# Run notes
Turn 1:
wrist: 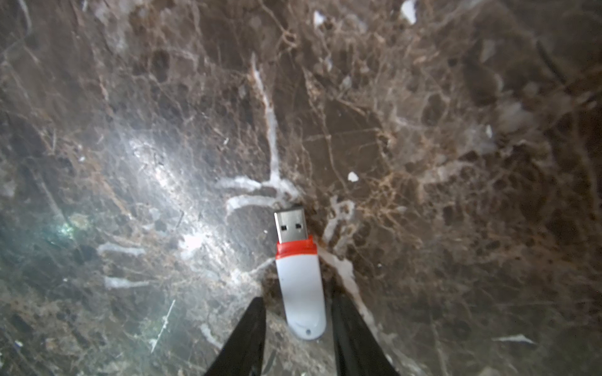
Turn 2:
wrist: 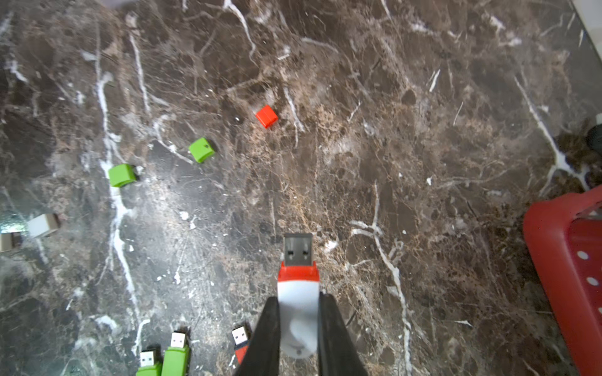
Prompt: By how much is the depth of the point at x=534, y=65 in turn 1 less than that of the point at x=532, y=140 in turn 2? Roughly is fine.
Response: 0.16 m

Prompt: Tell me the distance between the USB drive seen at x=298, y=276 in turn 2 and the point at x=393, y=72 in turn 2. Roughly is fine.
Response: about 0.23 m

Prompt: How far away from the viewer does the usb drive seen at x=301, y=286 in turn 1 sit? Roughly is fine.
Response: about 0.09 m

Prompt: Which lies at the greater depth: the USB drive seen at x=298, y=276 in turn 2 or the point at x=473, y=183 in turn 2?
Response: the point at x=473, y=183 in turn 2

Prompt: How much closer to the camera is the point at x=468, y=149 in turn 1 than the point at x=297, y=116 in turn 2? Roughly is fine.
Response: 0.14 m

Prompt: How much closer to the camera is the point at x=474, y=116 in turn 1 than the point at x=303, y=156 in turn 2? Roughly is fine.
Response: 0.14 m

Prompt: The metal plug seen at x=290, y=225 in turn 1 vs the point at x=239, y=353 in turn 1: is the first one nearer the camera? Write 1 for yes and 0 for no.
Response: 0

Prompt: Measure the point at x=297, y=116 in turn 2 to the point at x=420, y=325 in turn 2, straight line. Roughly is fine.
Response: about 0.23 m

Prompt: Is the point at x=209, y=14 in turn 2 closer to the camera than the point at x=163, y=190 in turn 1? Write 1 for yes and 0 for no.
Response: 0

